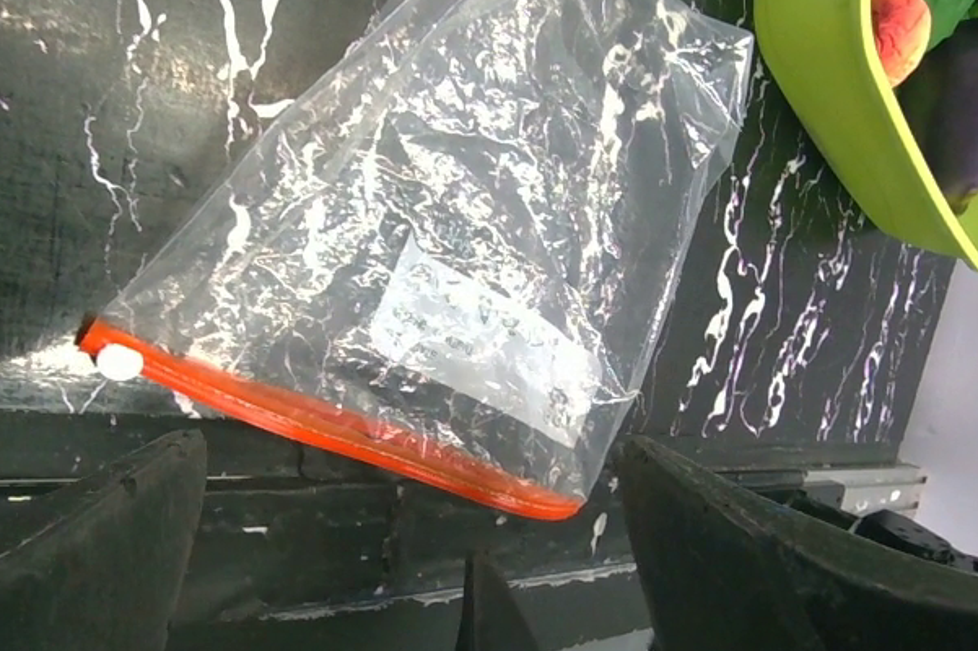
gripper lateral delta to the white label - Right by 2.0 cm
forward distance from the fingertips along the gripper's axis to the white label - 15.8 cm
